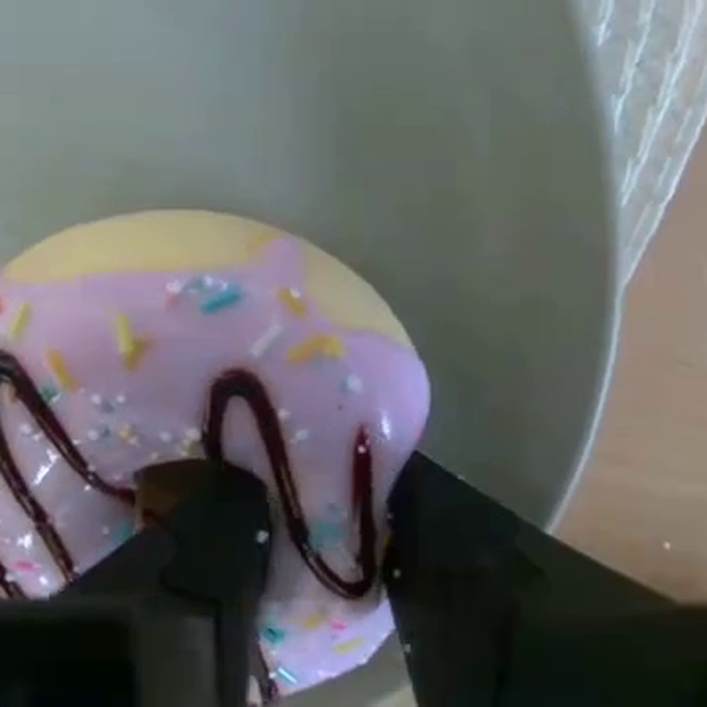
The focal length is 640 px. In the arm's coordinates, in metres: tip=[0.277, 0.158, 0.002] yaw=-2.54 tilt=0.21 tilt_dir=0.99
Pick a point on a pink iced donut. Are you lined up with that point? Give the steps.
Pink iced donut: pixel (152, 413)
Spot straight below the gripper: (328, 460)
Error right in the image ~ -0.022 m
Error up in the image ~ 0.020 m
Image right, in the arm's axes = (cos(yaw), sin(yaw)) = (cos(-2.54), sin(-2.54)) = (-0.824, -0.566)
Image up, in the arm's axes = (-sin(yaw), cos(yaw)) = (0.566, -0.824)
Move = error right * image right + error up * image up = -0.022 * (-0.824, -0.566) + 0.020 * (0.566, -0.824) = (0.029, -0.004) m
Target = tip + move = (0.277, 0.158) + (0.029, -0.004) = (0.306, 0.154) m
Distance to move = sqrt(0.029**2 + (-0.004)**2) = 0.029 m
Lined up (within 0.02 m)? 0.029 >= 0.02, so no
